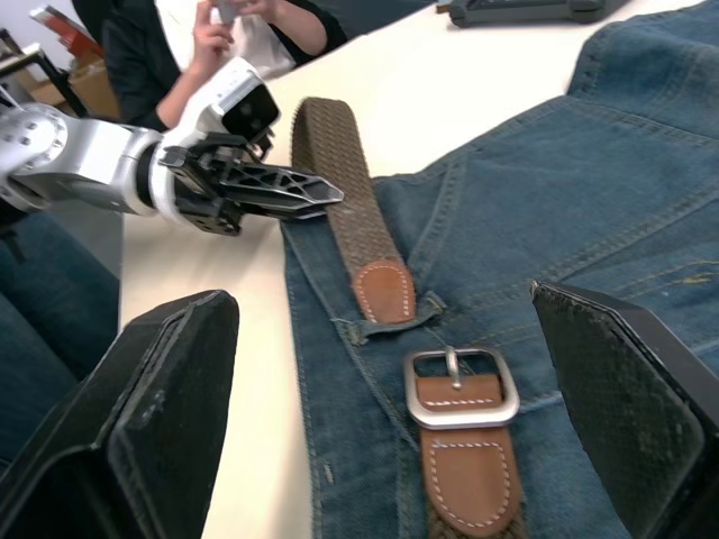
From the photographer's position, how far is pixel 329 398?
20.8cm

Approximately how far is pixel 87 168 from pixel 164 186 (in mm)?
50

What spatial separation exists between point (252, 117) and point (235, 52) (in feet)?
2.273

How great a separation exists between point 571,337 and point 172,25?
1.041 meters

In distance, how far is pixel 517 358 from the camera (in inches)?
7.43

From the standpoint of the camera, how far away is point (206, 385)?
75 millimetres

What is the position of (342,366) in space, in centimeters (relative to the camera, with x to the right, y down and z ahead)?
(-1.0, 5.0, 21.7)

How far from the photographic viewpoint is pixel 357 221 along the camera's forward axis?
264mm

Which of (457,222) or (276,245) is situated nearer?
(457,222)

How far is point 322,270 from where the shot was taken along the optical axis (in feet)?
0.878

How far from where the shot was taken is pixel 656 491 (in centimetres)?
6.3

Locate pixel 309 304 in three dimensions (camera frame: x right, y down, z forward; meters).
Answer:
(-0.030, 0.023, 0.254)

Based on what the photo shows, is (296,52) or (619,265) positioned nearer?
(619,265)

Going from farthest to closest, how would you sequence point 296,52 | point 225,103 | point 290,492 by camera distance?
point 296,52
point 225,103
point 290,492

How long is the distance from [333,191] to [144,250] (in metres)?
0.212

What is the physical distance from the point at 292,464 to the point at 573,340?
15.7 cm

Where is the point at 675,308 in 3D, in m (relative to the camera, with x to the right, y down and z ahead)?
(0.130, 0.019, 0.184)

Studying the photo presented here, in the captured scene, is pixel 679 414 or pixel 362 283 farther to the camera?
pixel 362 283

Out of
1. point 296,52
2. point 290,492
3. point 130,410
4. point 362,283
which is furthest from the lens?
point 296,52

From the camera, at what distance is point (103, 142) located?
28.5cm

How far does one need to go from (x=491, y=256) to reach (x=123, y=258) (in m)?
0.323

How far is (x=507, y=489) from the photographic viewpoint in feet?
0.477

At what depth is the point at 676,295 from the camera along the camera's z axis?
0.617ft
